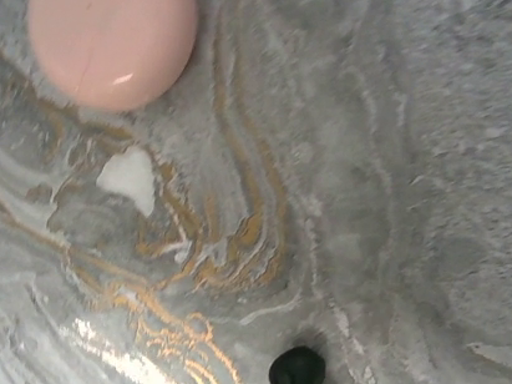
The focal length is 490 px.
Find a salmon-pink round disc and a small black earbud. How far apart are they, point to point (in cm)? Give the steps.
Salmon-pink round disc: pixel (112, 26), depth ≈ 12.7 cm
Small black earbud: pixel (297, 377), depth ≈ 13.8 cm
Gap across the image ≈ 10.7 cm
Depth gap = 13.8 - 12.7 = 1.1 cm
Distance = √(gap across the image² + depth gap²) = √(10.7² + 1.1²) = 10.8 cm
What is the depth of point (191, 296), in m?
0.151
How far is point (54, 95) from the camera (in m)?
0.157
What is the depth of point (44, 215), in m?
0.163
